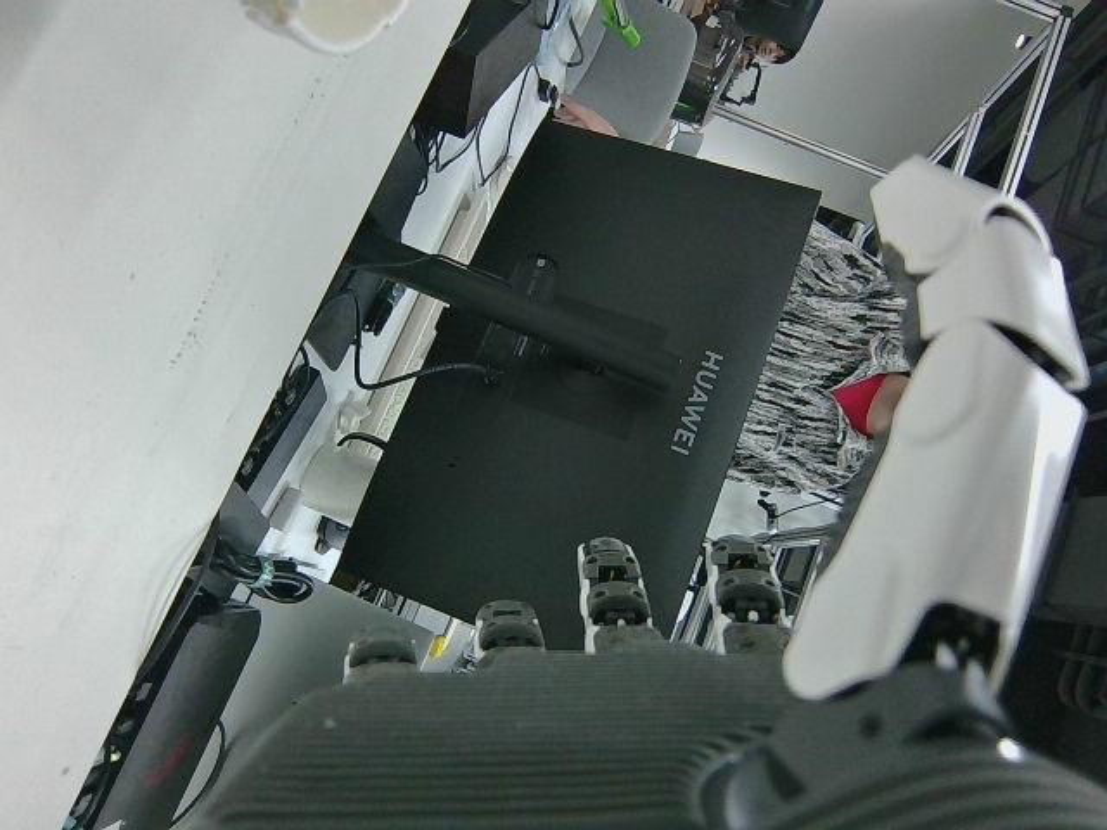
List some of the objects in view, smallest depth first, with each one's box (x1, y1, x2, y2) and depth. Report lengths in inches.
- black cable: [135, 519, 218, 685], 19.8 in
- black cable: [211, 545, 313, 603], 26.9 in
- black box: [415, 0, 545, 137], 28.0 in
- black Huawei monitor: [339, 123, 818, 648], 29.9 in
- black cable: [408, 123, 432, 195], 30.6 in
- grey chair: [566, 0, 695, 144], 79.6 in

